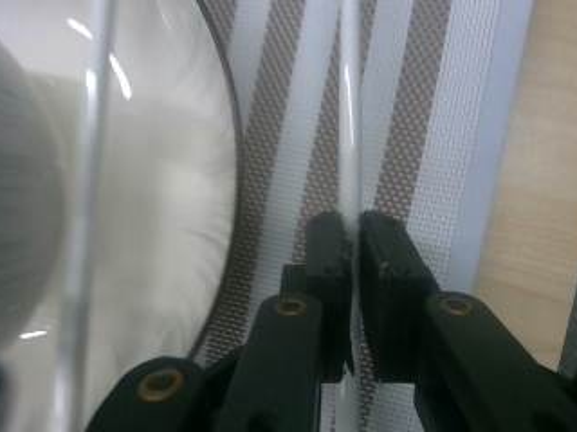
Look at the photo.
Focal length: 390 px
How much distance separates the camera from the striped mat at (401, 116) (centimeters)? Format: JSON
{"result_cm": 12}
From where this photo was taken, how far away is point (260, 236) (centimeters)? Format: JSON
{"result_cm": 13}
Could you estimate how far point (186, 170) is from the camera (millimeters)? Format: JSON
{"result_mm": 124}
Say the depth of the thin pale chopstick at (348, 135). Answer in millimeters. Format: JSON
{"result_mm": 123}
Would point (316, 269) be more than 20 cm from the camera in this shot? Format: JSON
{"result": false}
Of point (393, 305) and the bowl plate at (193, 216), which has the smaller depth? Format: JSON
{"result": "point (393, 305)"}
